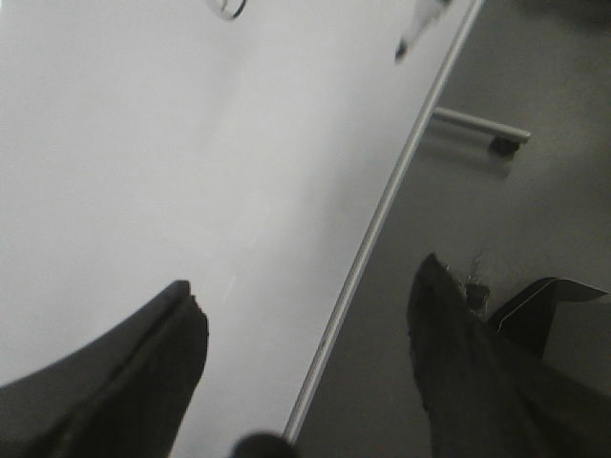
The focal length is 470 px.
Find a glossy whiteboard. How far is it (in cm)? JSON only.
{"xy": [181, 143], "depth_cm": 33.2}
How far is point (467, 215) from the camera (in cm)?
118.0
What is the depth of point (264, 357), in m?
0.396
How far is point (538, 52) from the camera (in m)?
1.303
